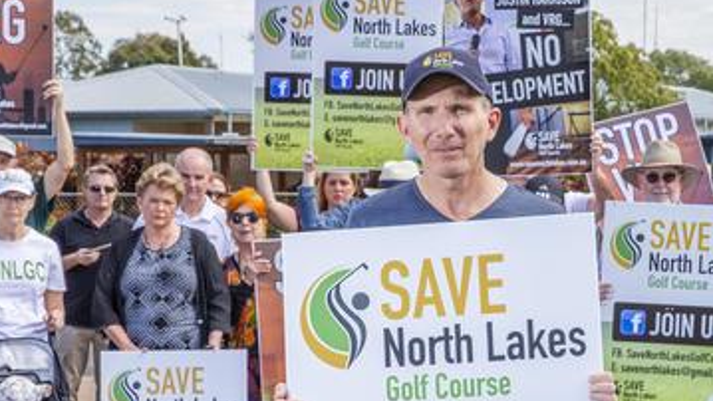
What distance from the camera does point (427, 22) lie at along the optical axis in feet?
32.9

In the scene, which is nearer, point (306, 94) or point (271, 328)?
point (271, 328)

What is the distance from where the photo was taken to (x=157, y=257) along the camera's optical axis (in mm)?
8598

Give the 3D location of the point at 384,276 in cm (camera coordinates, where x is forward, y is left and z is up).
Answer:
(427, -7, -20)

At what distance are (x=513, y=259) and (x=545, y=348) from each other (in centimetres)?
25

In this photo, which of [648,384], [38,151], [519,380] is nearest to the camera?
[519,380]

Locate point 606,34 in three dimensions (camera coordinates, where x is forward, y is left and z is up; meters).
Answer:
(42.50, -6.55, 4.34)

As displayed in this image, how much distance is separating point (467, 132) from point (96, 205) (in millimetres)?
5368

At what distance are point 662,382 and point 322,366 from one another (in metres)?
4.52

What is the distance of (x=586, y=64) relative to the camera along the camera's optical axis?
9171 mm

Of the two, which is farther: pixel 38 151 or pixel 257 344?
pixel 38 151

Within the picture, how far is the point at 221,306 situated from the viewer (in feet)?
28.5

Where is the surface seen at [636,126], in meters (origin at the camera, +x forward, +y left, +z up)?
(11.75, -2.03, 0.54)

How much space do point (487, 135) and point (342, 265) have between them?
1.81 ft

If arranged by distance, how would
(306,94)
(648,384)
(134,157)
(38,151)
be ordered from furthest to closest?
(134,157), (38,151), (306,94), (648,384)

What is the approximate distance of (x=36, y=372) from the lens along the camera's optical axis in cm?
809

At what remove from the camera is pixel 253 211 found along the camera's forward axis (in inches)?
362

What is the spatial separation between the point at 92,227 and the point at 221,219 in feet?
2.42

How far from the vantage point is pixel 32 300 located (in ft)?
27.7

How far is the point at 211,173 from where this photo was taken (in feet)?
31.6

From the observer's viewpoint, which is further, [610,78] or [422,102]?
[610,78]

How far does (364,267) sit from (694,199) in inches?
253

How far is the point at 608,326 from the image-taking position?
8.54m
